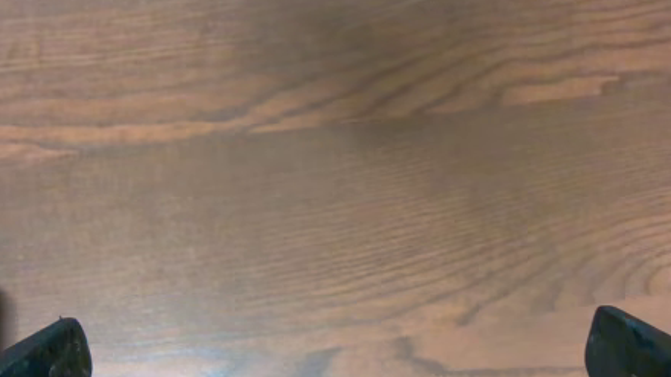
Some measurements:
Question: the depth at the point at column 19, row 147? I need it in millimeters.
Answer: 390 mm

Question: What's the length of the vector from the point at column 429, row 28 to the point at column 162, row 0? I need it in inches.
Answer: 9.4 in

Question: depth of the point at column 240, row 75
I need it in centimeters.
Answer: 42.0 cm

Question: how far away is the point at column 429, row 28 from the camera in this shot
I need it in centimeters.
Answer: 44.6 cm

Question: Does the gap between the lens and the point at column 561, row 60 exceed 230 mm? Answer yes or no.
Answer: Yes

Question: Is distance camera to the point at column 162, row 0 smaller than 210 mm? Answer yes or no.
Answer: No

